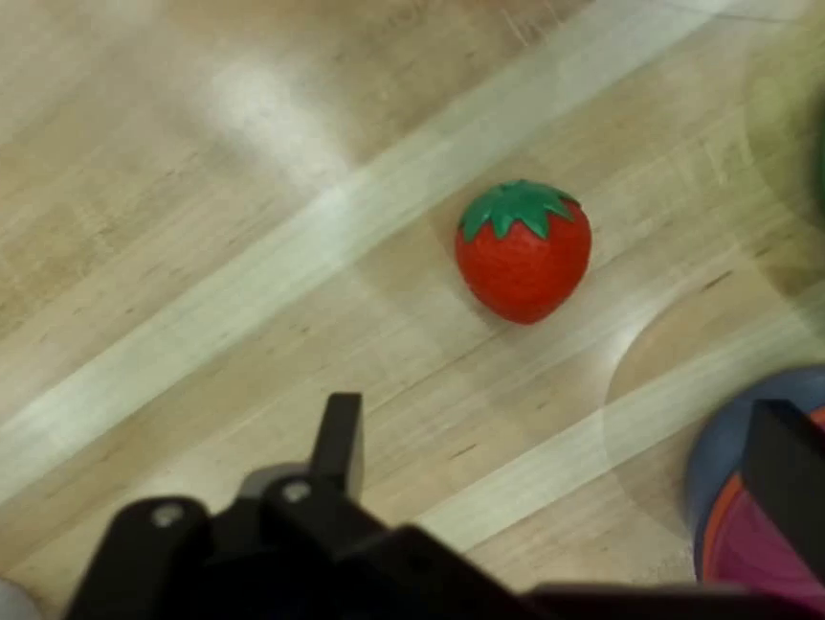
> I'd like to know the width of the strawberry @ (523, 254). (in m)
0.044 m.
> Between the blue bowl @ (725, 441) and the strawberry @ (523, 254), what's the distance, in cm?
11.8 cm.
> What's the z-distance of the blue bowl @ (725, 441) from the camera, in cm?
26.9 cm.
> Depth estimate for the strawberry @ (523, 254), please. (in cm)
21.9 cm.
